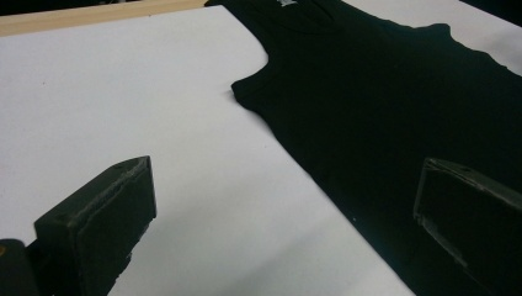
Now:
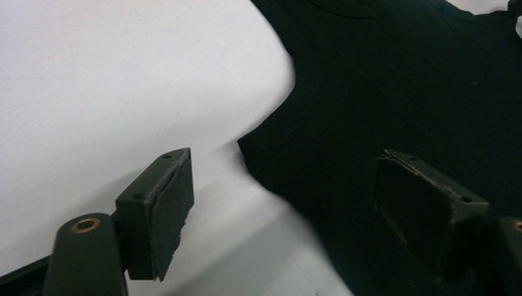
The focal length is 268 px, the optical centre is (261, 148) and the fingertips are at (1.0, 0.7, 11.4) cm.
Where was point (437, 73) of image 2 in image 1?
[369, 61]
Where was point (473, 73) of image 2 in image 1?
[398, 61]
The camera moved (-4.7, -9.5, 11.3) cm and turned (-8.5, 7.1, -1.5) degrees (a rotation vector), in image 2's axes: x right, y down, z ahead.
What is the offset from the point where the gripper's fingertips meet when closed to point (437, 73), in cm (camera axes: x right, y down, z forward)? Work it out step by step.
Same point in image 1: (369, 61)
Lens distortion: small
With the camera's turn undone = (369, 61) rotated by (8.5, -7.1, 1.5) degrees = (340, 22)
Parallax in x = 340 − 437 = -97 px
Pixels from centre = 340 − 261 = 79 px
Depth = (focal length × move right − pixels from centre × move ahead) / parallax = (268 × (-4.7) − 79 × 11.3) / (-97) = (-1259.6 − 892.7) / (-97) = -2152.3 / (-97) = 22.2 cm
Right of the camera ≈ 14.8 cm
Down from the camera ≈ -6.3 cm
From the fingertips = (right, down, depth) − fingertips = (14.8, -6.3, 22.2) − (1.0, 0.7, 11.4) = (13.8, -7.0, 10.8) cm
If I closed now, would that point be between the fingertips? no
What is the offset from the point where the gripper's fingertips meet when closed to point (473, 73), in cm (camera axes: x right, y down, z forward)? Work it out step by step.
Same point in image 1: (398, 61)
Lens distortion: small
With the camera's turn undone = (398, 61) rotated by (8.5, -7.1, 1.5) degrees = (368, 24)
Parallax in x = 368 − 473 = -105 px
Pixels from centre = 368 − 261 = 107 px
Depth = (focal length × move right − pixels from centre × move ahead) / parallax = (268 × (-4.7) − 107 × 11.3) / (-105) = (-1259.6 − 1209.1) / (-105) = -2468.7 / (-105) = 23.5 cm
Right of the camera ≈ 18.8 cm
Down from the camera ≈ -6.6 cm
From the fingertips = (right, down, depth) − fingertips = (18.8, -6.6, 23.5) − (1.0, 0.7, 11.4) = (17.8, -7.3, 12.1) cm
If I closed now, would that point be between the fingertips? no
